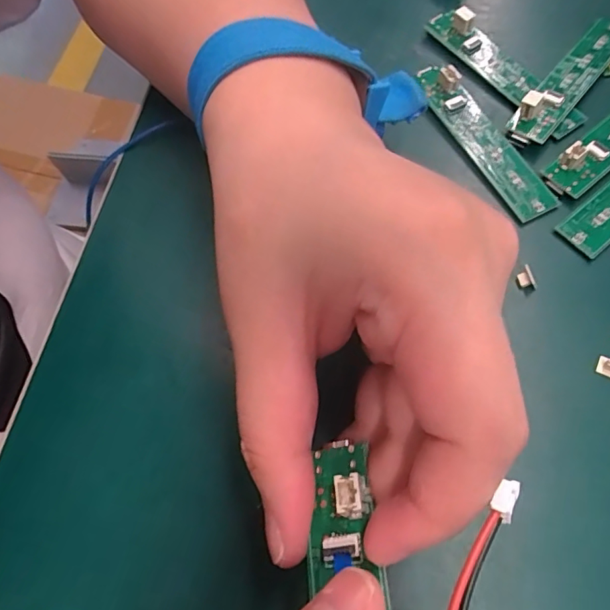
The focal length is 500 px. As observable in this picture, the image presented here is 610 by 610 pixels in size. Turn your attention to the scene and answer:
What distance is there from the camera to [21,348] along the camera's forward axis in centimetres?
21.6

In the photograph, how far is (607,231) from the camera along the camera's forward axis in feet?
0.567

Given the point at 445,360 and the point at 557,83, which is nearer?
the point at 445,360

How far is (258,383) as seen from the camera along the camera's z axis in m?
0.112

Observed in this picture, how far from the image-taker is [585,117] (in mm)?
195

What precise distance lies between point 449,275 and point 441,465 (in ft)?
0.113

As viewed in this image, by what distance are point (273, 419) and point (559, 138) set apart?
0.543 ft

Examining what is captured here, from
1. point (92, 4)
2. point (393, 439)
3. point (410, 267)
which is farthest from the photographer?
point (92, 4)

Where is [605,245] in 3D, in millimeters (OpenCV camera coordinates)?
(108, -21, 172)

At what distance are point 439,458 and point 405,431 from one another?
0.015 metres

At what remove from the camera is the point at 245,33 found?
14.6 centimetres

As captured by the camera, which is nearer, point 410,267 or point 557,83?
point 410,267

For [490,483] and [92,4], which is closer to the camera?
[490,483]

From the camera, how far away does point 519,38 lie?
0.218 meters

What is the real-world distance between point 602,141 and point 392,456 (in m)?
0.157

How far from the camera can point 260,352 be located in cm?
11.2

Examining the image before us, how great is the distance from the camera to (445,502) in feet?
0.296

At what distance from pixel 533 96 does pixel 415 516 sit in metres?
0.168

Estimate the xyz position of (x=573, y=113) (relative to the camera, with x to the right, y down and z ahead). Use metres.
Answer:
(0.108, -0.077, 0.193)

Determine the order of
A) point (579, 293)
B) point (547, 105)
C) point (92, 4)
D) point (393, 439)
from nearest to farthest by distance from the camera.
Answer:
point (393, 439), point (579, 293), point (547, 105), point (92, 4)

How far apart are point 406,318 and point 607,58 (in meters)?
0.191

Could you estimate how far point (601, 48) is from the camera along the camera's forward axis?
20.4 centimetres

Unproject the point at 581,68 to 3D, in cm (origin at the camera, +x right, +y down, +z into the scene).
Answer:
(11.6, -9.9, 20.2)
